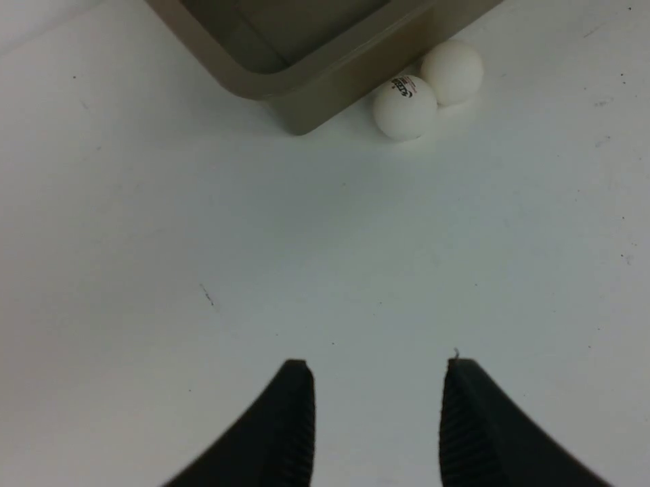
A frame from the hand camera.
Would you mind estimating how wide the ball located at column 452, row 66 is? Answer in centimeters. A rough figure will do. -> 4 cm
